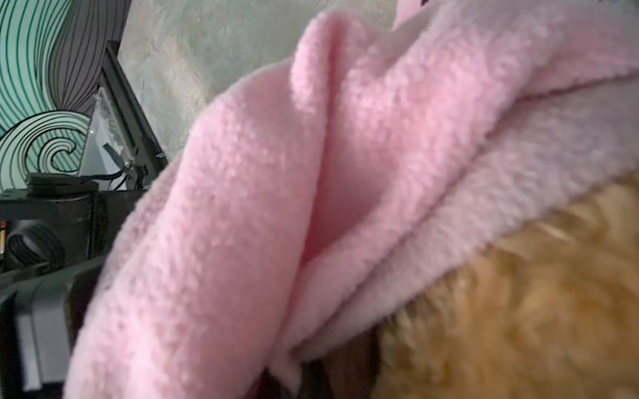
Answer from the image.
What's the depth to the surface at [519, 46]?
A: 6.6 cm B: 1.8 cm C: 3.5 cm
A
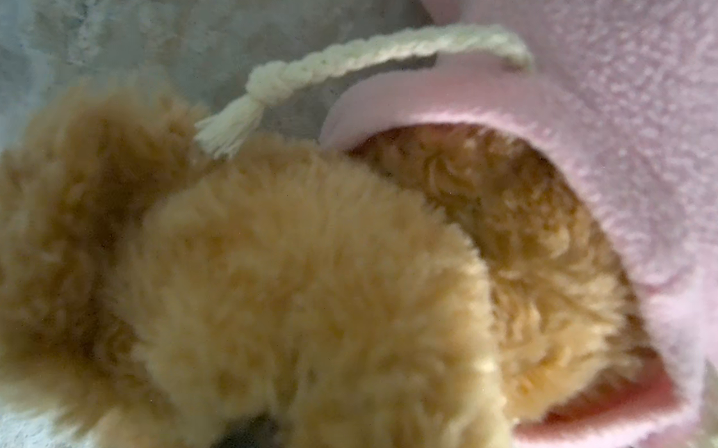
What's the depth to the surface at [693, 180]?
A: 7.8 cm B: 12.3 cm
A
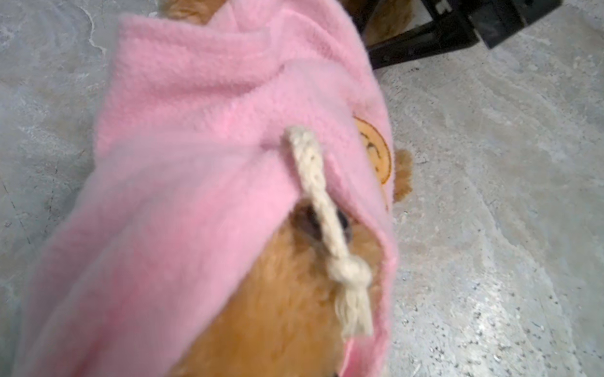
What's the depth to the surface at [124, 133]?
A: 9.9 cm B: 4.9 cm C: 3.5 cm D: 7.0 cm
A
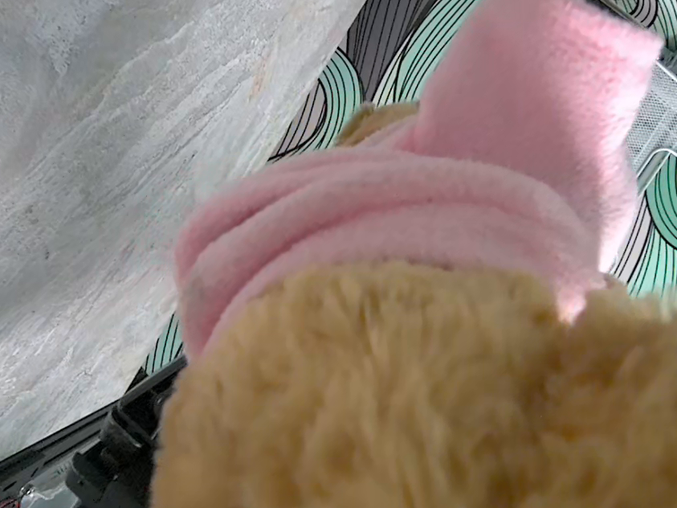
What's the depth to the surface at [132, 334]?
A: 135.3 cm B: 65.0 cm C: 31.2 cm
B
